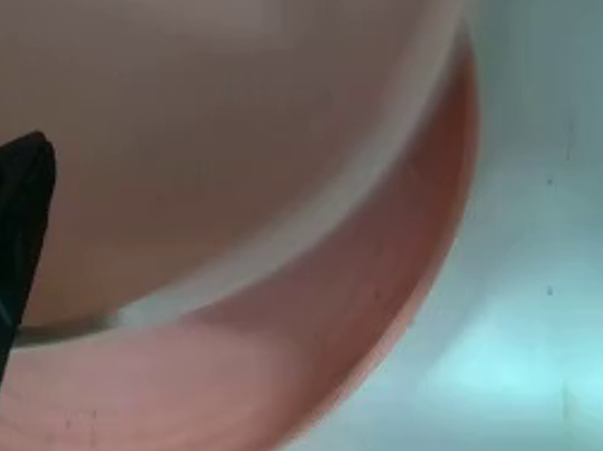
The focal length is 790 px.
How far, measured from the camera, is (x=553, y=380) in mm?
152

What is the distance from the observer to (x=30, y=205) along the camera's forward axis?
111 millimetres

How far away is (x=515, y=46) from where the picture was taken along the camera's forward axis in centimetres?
15.9

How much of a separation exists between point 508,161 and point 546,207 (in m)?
0.011

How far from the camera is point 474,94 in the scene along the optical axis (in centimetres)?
15.8

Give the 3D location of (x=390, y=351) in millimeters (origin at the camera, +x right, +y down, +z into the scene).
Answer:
(17, 24, 151)

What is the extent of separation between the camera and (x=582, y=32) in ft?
0.512

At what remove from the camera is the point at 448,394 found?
0.505 ft

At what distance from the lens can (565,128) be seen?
0.152 m

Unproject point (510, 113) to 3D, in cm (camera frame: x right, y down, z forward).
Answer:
(4.2, -2.2, 15.5)

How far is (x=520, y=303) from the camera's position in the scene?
154mm

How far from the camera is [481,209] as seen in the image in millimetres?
150

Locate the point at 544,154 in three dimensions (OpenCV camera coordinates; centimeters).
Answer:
(4.7, -1.4, 15.2)
